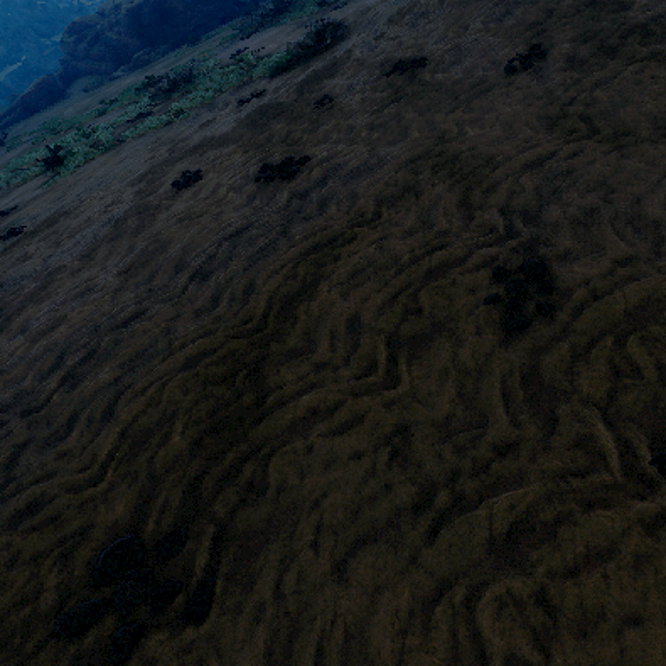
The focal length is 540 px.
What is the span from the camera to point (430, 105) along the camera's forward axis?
607 cm

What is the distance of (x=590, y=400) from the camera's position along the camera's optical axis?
248 cm

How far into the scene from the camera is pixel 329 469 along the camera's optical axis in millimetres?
2930

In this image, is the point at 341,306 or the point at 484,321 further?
the point at 341,306

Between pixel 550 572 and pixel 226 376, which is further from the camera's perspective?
pixel 226 376

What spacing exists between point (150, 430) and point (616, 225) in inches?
132

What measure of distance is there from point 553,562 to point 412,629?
593 mm

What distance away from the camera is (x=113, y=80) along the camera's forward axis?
30291 millimetres

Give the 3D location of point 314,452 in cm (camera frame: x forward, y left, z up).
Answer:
(305, 8, -62)

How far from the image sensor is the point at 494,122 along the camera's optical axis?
4.99 meters

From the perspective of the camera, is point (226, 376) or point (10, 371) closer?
point (226, 376)

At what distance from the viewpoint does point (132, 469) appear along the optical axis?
12.1ft

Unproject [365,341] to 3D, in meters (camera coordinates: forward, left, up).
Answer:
(3.53, -0.22, -0.04)

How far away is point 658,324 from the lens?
2.60 m

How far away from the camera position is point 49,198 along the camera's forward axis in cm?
1151

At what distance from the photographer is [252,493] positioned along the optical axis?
308 centimetres

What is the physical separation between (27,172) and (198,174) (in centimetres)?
915

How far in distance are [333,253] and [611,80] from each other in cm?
314

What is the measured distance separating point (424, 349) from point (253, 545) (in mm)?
1363

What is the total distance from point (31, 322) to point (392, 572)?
17.8ft

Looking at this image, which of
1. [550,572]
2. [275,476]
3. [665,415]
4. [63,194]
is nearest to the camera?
[550,572]

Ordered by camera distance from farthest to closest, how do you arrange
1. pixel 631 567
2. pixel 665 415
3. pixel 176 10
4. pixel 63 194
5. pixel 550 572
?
pixel 176 10 → pixel 63 194 → pixel 665 415 → pixel 550 572 → pixel 631 567

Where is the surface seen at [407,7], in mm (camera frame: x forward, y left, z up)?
(9986, -1491, 6579)
